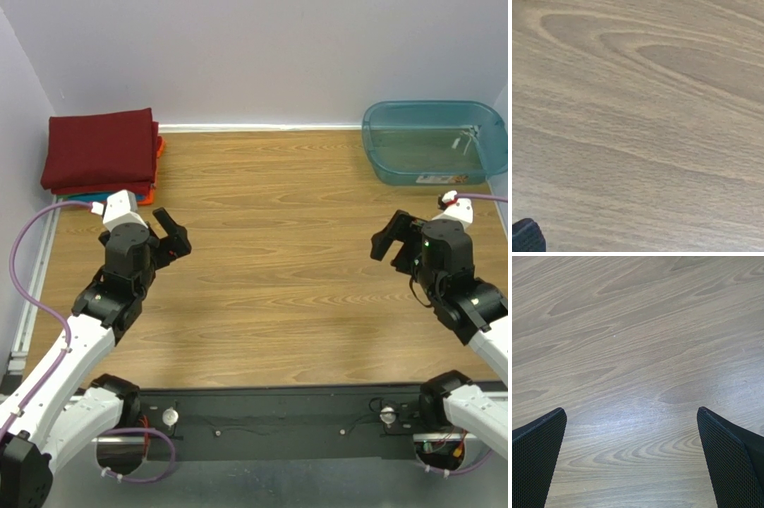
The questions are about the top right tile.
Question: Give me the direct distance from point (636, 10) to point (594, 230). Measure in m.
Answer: Approx. 0.14 metres

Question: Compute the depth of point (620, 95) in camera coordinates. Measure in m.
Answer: Approx. 0.34 metres

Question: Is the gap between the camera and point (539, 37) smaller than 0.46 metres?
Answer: Yes

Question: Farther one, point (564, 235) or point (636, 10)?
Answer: Point (636, 10)

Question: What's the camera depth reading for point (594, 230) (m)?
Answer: Approx. 0.31 metres

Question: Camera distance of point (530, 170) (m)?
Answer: Approx. 0.31 metres

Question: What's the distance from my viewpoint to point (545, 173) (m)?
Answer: Approx. 0.31 metres

